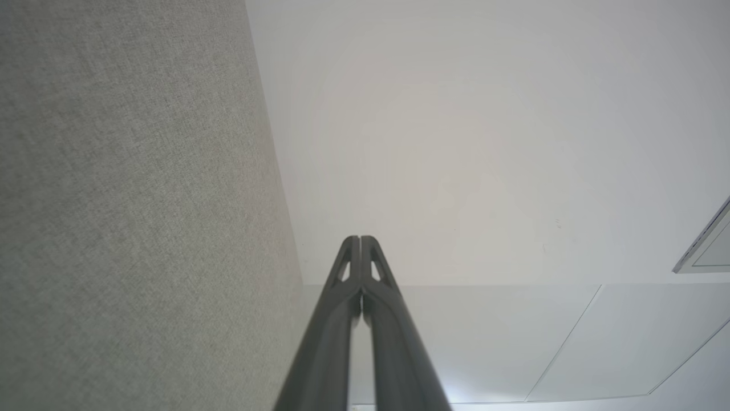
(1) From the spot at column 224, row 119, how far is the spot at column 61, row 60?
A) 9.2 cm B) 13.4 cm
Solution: B) 13.4 cm
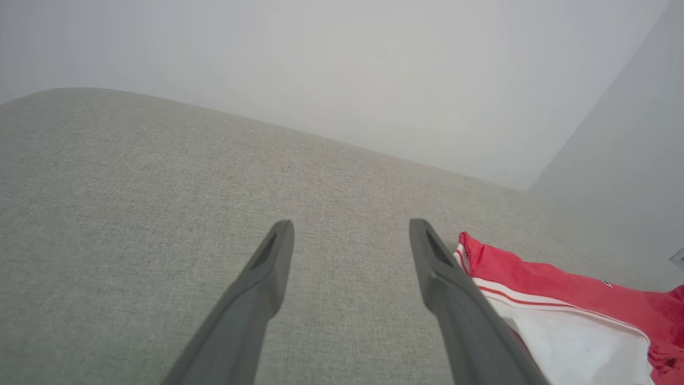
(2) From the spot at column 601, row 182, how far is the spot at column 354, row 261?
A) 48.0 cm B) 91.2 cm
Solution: B) 91.2 cm
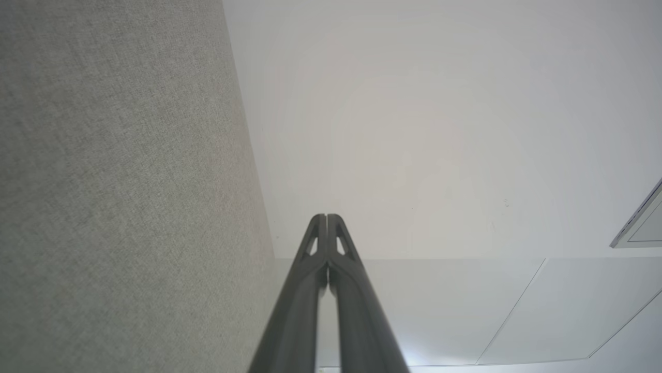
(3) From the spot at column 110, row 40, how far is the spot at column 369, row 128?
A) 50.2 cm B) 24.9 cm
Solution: A) 50.2 cm
